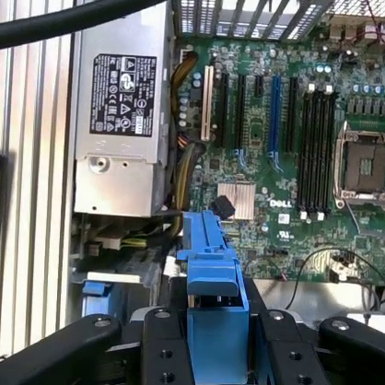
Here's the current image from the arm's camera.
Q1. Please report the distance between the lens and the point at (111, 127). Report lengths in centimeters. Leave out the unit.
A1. 29.1

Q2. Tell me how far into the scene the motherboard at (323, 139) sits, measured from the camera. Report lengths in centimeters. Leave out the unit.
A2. 44.1

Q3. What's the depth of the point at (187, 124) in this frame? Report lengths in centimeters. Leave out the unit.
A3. 44.0

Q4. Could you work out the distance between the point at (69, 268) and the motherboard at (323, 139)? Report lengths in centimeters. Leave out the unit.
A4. 32.2

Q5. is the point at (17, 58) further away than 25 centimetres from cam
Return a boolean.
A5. True

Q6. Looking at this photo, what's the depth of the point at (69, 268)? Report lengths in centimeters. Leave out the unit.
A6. 29.6

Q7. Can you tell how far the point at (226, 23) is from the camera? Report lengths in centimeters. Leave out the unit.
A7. 39.8

